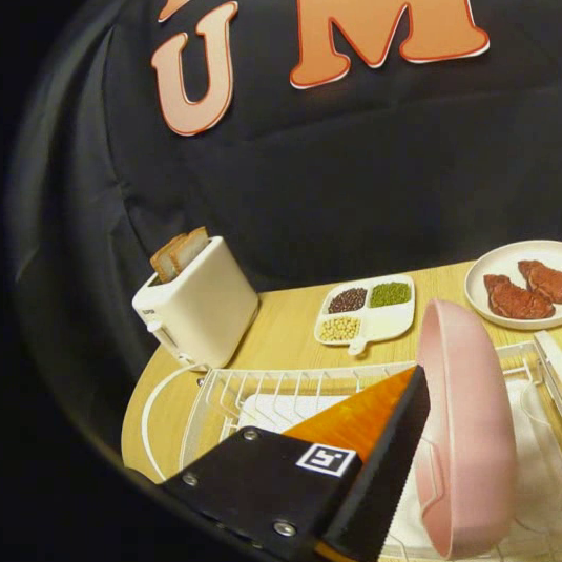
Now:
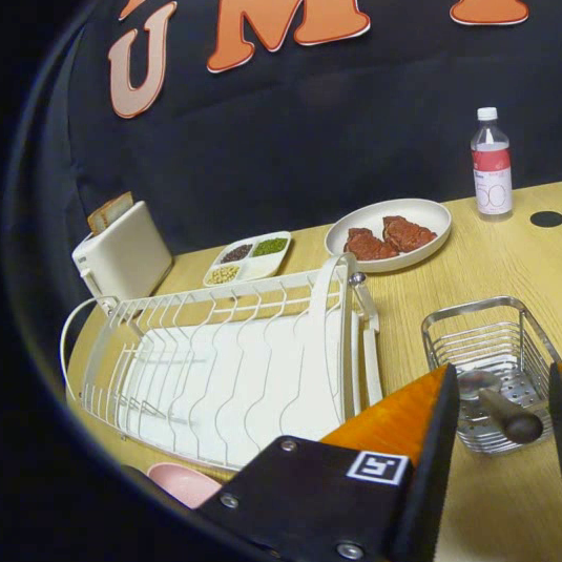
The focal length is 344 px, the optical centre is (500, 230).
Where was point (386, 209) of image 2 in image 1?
[517, 252]
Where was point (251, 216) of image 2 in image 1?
[351, 253]
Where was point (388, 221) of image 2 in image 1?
[526, 266]
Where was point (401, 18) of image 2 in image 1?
[517, 37]
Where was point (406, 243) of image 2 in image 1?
[558, 294]
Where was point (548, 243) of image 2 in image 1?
out of view
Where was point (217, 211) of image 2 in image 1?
[306, 243]
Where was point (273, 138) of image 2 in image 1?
[377, 166]
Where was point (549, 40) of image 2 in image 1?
out of view
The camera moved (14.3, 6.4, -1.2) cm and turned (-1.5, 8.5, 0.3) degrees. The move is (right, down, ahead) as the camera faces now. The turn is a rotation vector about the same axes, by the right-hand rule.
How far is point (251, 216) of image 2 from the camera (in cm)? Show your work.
Same point in image 1: (351, 253)
Lens distortion: too large to triangulate
Depth ≈ 60.2 cm
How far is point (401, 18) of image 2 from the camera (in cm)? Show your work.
Same point in image 1: (517, 37)
Lens distortion: too large to triangulate
Depth ≈ 50.1 cm
